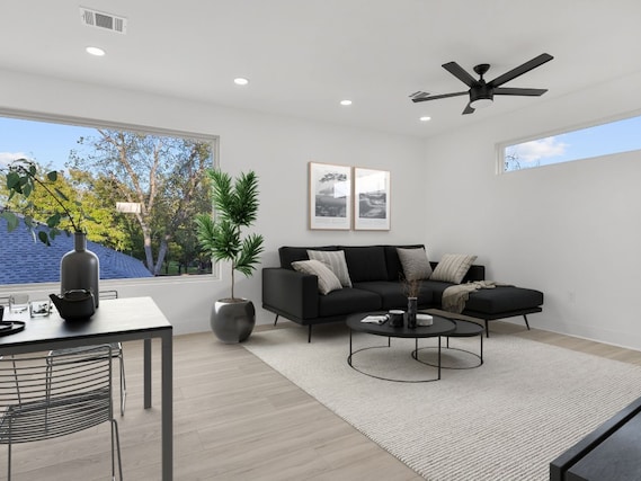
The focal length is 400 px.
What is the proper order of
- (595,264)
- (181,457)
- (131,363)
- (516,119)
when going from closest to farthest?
1. (181,457)
2. (131,363)
3. (595,264)
4. (516,119)

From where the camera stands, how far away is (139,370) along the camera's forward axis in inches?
124

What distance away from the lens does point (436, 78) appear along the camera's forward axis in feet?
12.4

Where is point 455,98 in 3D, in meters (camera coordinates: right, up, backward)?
(1.48, 1.55, -4.35)

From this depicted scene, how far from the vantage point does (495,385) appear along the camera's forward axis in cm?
284

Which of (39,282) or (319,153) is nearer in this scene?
(39,282)

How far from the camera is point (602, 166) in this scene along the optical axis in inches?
160

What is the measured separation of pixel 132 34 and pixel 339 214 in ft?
10.4

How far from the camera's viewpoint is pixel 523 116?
15.6 ft

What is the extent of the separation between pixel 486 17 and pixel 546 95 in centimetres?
205

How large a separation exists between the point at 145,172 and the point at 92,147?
0.55 meters

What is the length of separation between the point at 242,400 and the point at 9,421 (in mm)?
1455

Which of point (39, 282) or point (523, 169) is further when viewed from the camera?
point (523, 169)

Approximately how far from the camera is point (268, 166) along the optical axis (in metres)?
4.84

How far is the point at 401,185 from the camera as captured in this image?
5.97 meters

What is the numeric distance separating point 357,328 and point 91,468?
1894 mm

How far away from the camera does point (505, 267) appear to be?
5000mm

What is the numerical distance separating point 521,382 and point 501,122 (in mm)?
3397

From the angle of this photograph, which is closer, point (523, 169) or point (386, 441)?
point (386, 441)

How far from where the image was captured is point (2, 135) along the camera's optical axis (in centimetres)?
364

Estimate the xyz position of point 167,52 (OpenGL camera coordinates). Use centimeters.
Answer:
(-125, 154, -322)

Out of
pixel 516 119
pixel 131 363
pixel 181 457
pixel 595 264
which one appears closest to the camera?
pixel 181 457

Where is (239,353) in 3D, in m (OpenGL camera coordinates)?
(-0.75, -1.03, -3.63)
